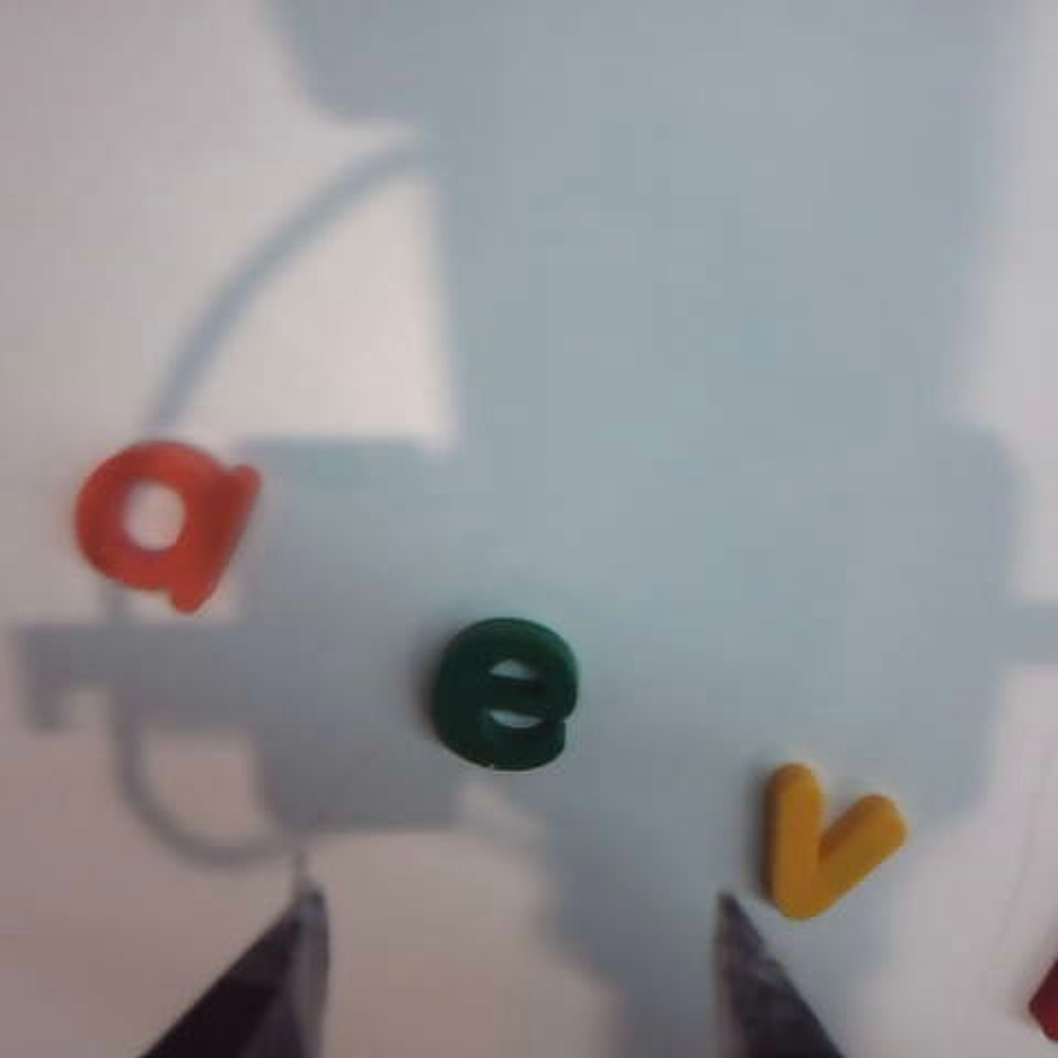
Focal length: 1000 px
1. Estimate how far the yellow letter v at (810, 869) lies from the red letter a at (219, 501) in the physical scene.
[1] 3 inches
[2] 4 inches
2
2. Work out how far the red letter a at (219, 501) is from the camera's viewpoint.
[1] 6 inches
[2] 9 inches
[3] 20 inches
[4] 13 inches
1
